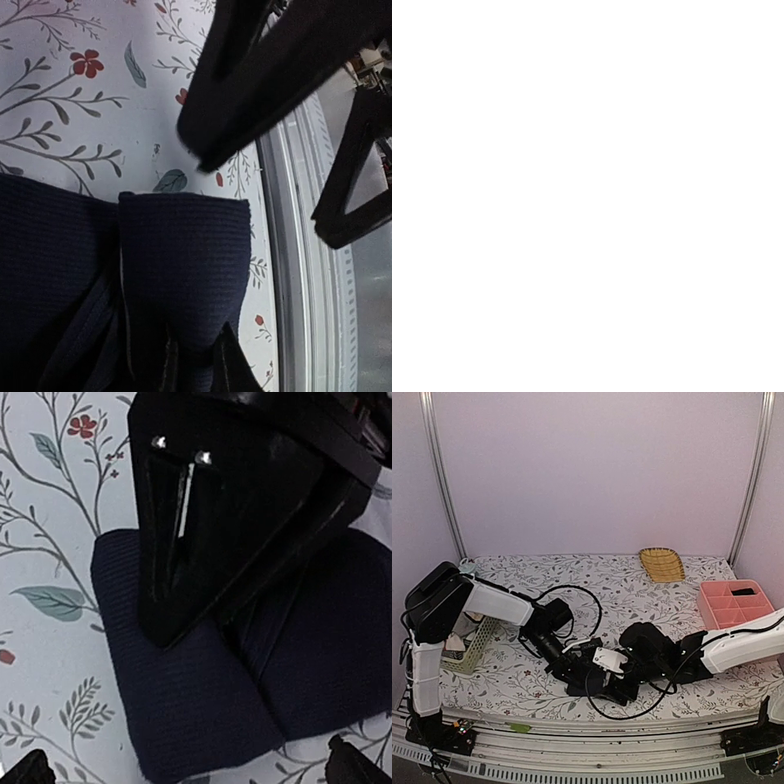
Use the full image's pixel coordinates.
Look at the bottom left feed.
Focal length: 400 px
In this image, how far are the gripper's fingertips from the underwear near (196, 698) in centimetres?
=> Looks like 2.7cm.
